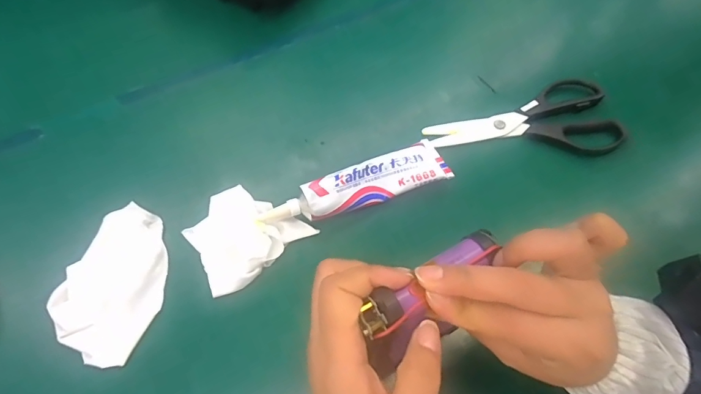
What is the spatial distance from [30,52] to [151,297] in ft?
1.155

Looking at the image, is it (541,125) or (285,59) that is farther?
(285,59)

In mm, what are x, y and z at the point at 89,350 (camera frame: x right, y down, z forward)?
(-193, 114, 311)

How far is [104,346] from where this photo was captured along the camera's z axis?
1.027ft

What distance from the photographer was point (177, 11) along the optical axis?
51.0 centimetres

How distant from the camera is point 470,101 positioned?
43.1 cm

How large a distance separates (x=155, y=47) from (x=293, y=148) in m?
0.218

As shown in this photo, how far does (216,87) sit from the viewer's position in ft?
1.453

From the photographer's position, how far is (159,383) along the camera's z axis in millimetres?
300

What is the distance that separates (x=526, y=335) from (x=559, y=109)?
294 mm

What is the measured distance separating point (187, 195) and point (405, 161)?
0.647ft

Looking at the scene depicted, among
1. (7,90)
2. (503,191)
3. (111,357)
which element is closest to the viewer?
(111,357)

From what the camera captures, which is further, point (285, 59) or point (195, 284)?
point (285, 59)

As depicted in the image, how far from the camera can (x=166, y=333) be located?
12.53 inches

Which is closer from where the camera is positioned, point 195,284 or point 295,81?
point 195,284

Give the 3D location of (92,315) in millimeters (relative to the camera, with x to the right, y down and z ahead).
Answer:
(-197, 91, 321)

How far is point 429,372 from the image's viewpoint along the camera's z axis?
19.9 cm

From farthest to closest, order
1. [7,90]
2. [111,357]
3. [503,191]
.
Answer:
1. [7,90]
2. [503,191]
3. [111,357]

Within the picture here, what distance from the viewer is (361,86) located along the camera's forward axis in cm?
45.0

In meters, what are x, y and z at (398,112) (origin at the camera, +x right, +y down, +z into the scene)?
(0.049, -0.086, 0.430)

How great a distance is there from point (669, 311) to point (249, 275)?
0.281 meters

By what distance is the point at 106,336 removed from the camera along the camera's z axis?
0.315 meters

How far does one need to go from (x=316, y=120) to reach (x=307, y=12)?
0.168m
